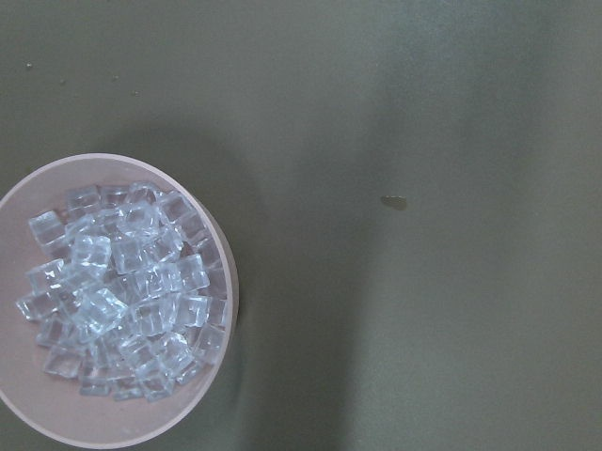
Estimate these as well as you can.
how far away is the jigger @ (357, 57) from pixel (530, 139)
I don't see any jigger in this image.

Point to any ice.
(123, 294)

